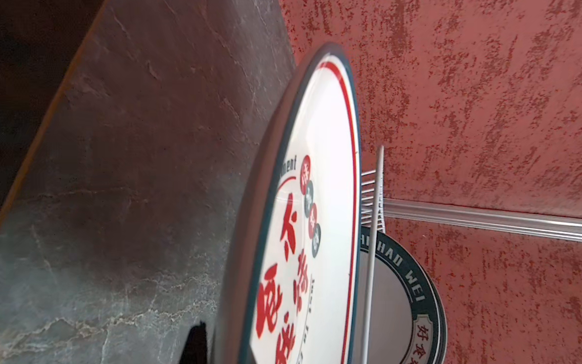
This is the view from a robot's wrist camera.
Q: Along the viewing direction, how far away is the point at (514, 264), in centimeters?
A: 82.5 cm.
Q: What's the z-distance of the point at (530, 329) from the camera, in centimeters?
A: 77.8 cm.
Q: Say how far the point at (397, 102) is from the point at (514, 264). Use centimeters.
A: 48.1 cm.
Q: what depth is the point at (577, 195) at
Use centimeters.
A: 71.8 cm.
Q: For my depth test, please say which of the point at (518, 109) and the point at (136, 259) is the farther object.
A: The point at (518, 109).
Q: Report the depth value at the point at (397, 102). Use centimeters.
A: 54.7 cm.
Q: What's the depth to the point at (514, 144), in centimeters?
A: 60.0 cm.
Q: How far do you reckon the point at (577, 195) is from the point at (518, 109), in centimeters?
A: 29.7 cm.
